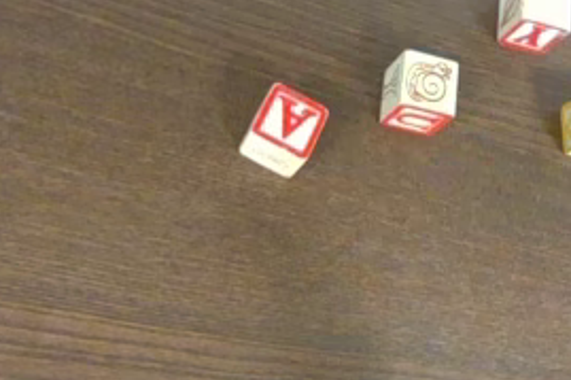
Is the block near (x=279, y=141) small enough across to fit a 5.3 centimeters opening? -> yes
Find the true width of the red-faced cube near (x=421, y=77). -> around 3.8 centimeters
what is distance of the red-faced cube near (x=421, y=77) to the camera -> around 35.2 centimeters
